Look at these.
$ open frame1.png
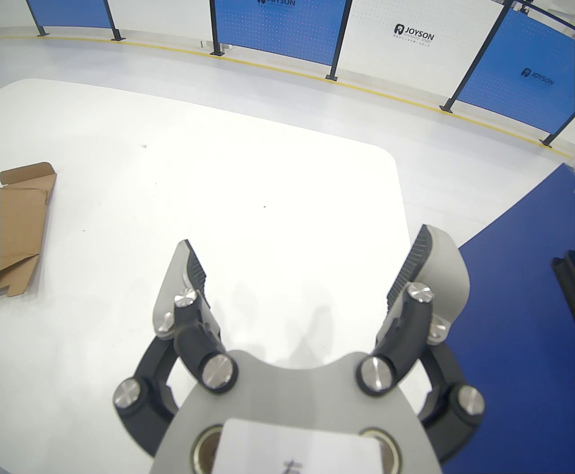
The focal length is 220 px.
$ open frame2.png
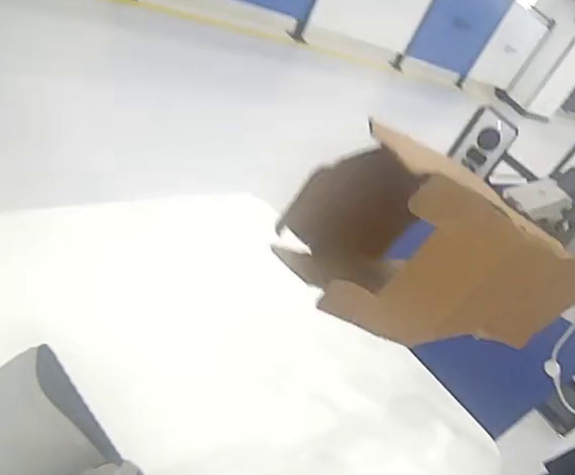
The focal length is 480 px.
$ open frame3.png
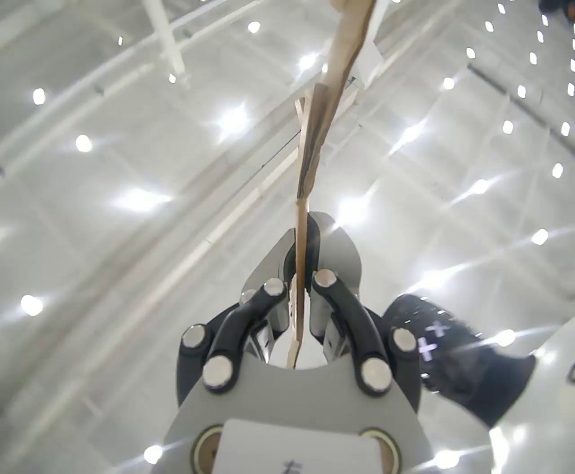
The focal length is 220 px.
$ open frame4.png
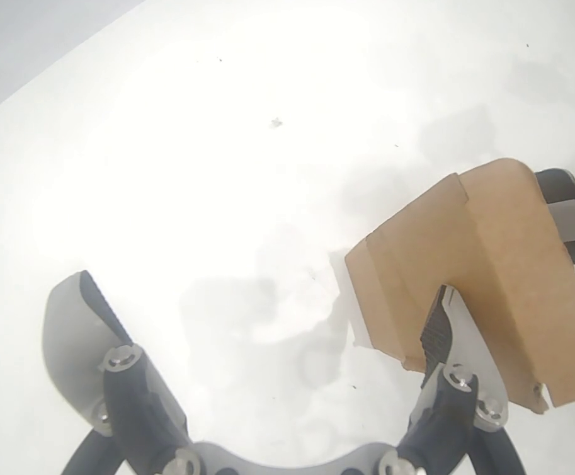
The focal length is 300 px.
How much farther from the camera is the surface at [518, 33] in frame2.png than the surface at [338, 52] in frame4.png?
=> 531 cm
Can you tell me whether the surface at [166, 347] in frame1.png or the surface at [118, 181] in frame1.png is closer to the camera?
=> the surface at [166, 347] in frame1.png
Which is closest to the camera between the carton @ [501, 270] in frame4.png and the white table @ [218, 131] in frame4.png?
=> the carton
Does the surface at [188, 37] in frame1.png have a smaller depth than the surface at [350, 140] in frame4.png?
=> no
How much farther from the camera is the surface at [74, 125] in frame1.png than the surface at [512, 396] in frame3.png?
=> 7 cm
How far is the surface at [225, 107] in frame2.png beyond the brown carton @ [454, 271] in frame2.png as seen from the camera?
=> about 258 cm
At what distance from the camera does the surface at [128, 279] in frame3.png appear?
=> about 383 cm
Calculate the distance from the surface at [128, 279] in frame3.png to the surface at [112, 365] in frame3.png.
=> about 162 cm
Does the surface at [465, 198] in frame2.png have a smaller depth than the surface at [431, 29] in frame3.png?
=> yes
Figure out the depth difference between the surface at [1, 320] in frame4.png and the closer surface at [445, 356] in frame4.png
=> about 17 cm
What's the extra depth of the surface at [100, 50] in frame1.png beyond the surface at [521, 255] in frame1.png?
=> about 221 cm
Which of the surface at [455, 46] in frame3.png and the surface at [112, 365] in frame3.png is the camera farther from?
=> the surface at [455, 46] in frame3.png
